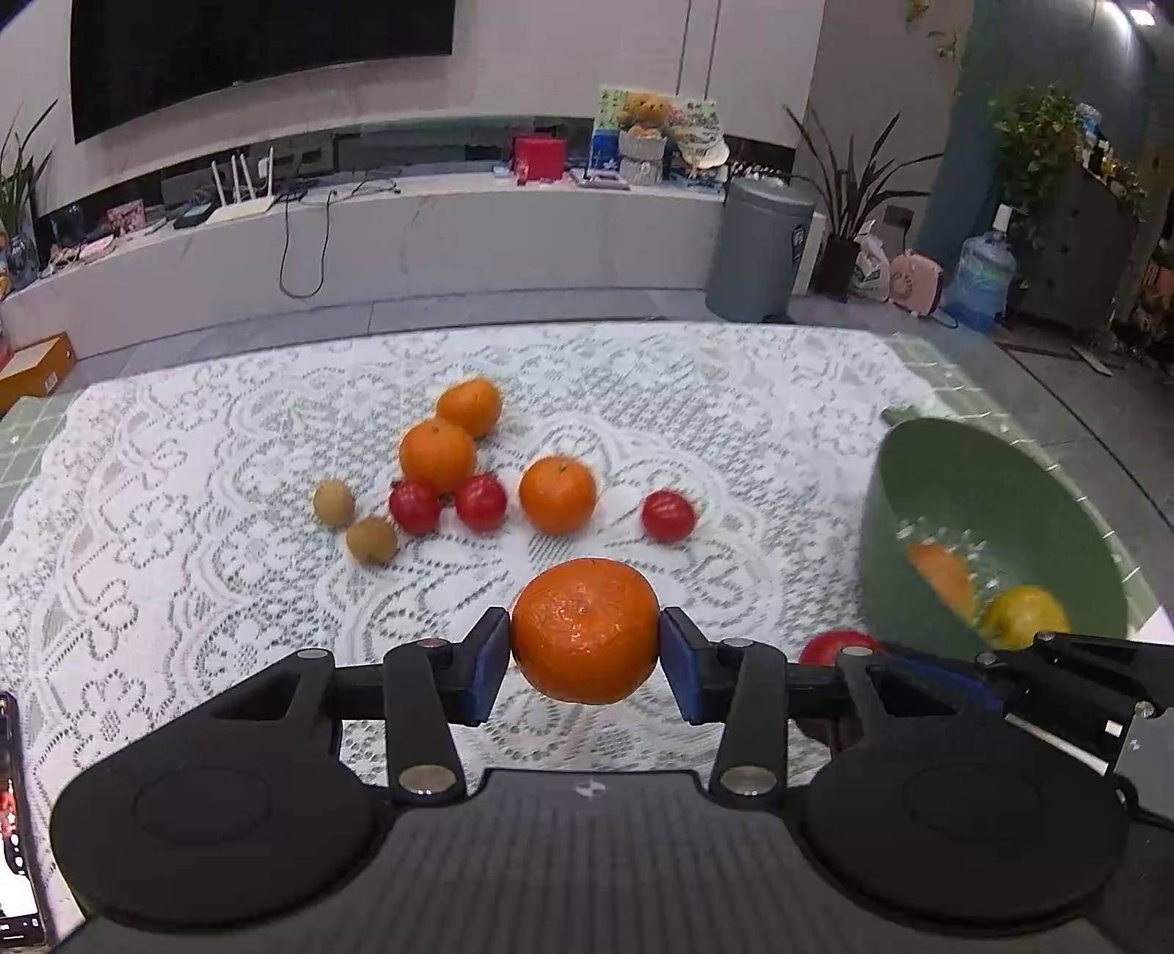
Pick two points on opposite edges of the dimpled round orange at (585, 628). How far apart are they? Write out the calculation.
True span ~ 4.1 cm
Opposite edges: (585, 558), (585, 704)
Apparent span = 704 - 558 = 146 px
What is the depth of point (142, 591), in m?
0.248
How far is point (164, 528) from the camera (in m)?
0.284
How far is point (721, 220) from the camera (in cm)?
143.0
